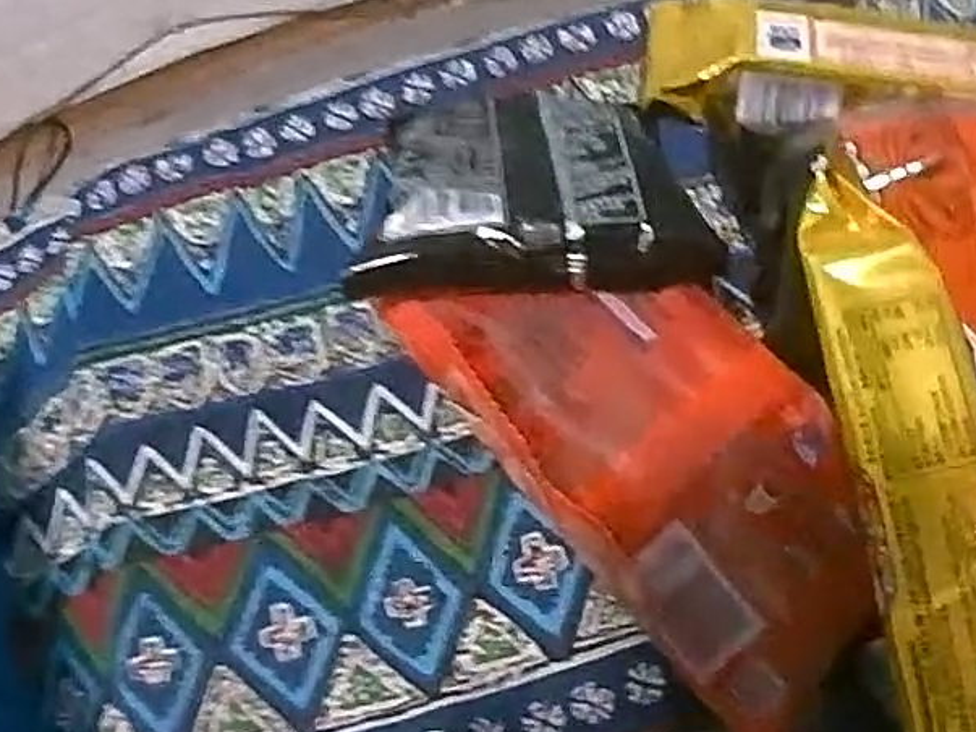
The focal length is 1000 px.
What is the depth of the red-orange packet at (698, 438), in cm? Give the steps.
Actual span: about 6.5 cm
Edge pixels: (571, 545), (784, 366)
Apparent span = sqrt((784 - 571)^2 + (545 - 366)^2) = 278 px
Distance from the camera = focal length * actual span / apparent span = 1000 * 6.5 / 278 = 23.4 cm
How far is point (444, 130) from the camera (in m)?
0.268
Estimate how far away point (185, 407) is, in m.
0.275
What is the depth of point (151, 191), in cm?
30.6
